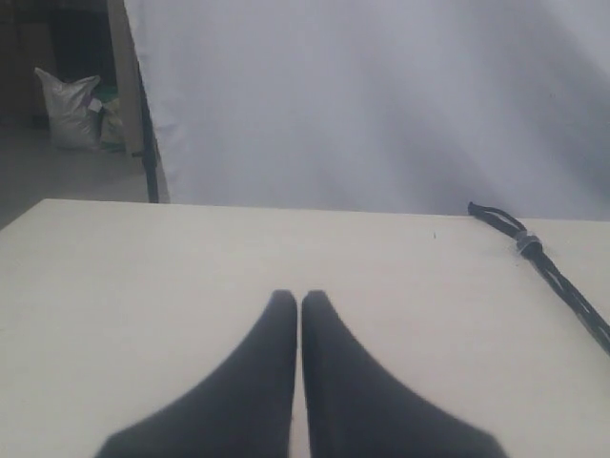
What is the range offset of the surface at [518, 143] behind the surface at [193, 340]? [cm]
49.9 centimeters
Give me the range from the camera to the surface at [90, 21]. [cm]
314.3 centimeters
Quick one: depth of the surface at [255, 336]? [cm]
8.8 centimeters
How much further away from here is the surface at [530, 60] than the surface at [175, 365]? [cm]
47.9 centimeters
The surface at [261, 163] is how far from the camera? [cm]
99.3 centimeters
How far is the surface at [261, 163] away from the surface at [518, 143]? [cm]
52.3 centimeters
